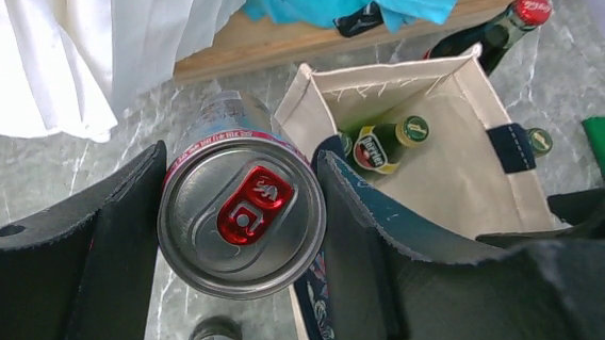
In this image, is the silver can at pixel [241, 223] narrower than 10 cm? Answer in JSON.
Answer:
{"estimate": true}
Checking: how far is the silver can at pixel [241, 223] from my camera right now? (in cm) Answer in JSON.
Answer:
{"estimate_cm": 12.4}
